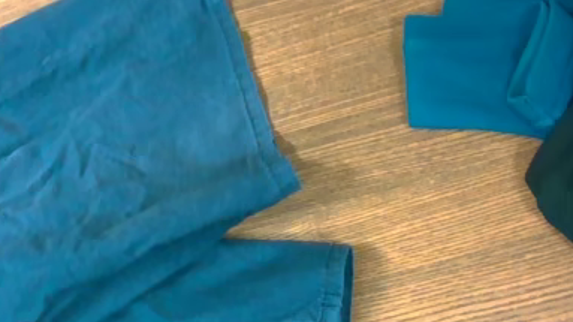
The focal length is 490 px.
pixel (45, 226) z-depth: 313 millimeters
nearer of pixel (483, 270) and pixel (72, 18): pixel (483, 270)
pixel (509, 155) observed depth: 293 millimeters
